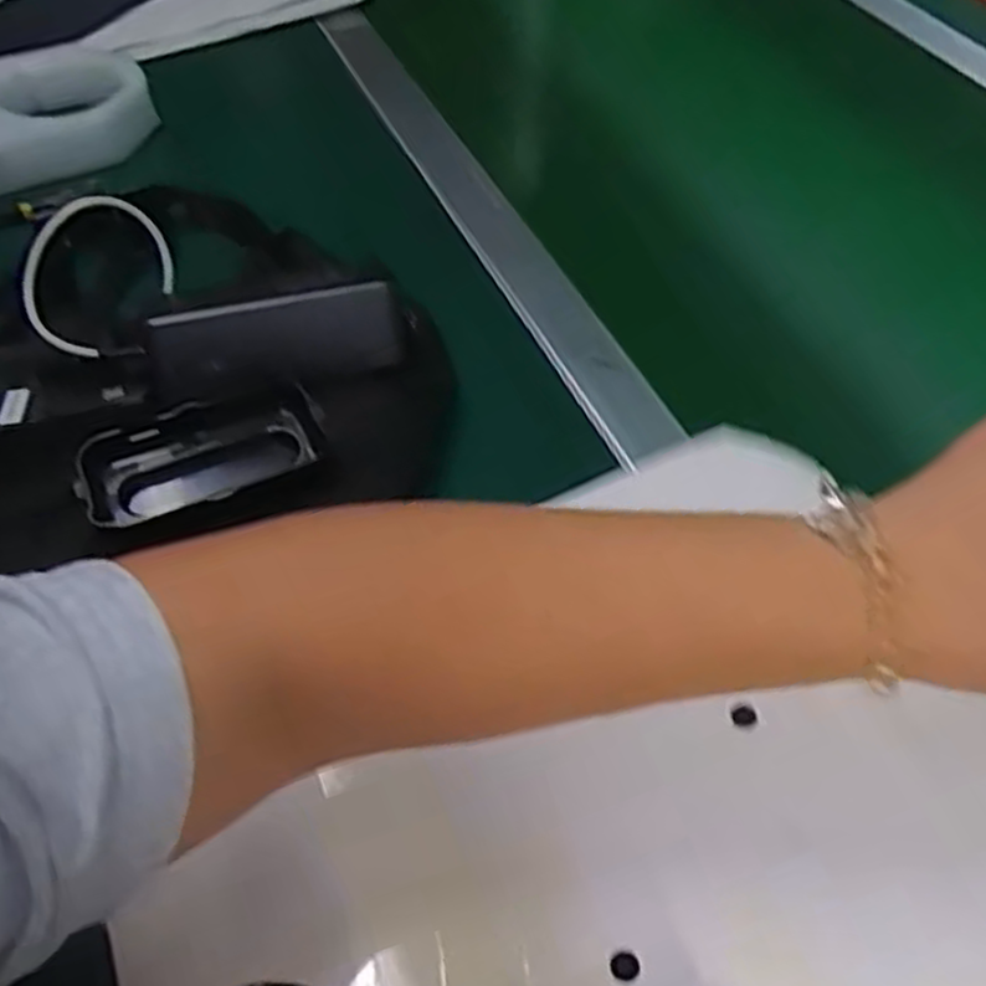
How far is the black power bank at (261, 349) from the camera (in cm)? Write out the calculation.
Endpoints: (149, 360), (403, 322)
Real size ≈ 13.0 cm
Size in the image = √((403 − 149)² + (360 − 322)²) = 257 px
Focal length ≈ 950 px
Distance = focal length × real size / size in the image = 950 × 13.0 / 257 = 48.1 cm
